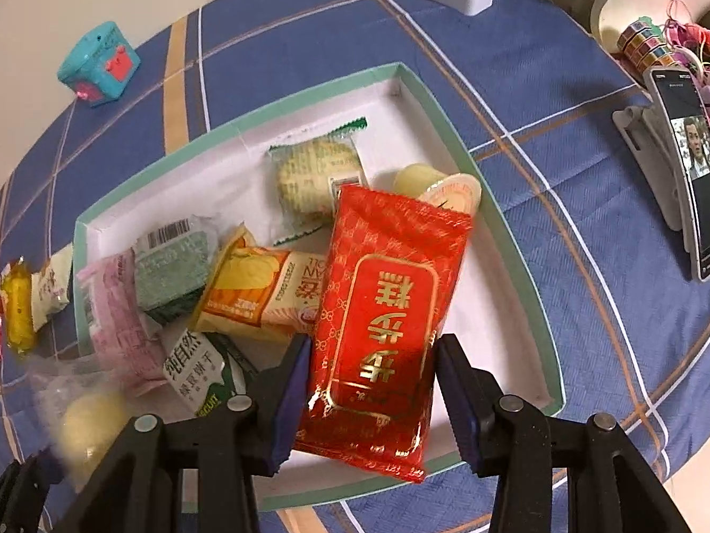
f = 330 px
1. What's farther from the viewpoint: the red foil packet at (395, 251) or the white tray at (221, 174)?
The white tray.
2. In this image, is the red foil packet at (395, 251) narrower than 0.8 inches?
No.
